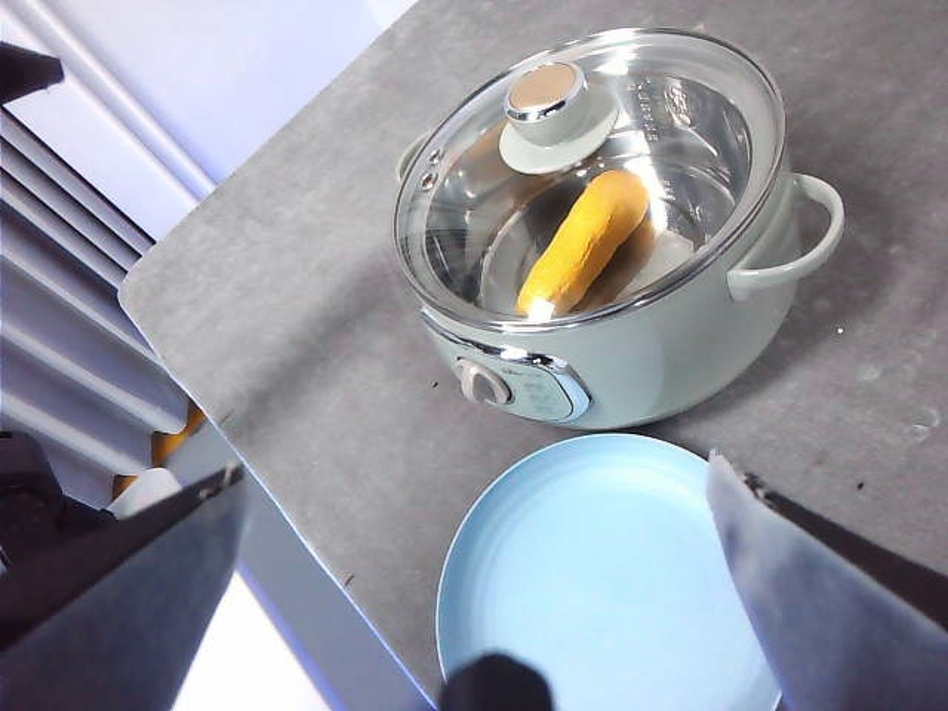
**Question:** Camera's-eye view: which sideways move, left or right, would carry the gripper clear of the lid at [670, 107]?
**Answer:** left

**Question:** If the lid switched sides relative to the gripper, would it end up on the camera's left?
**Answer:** yes

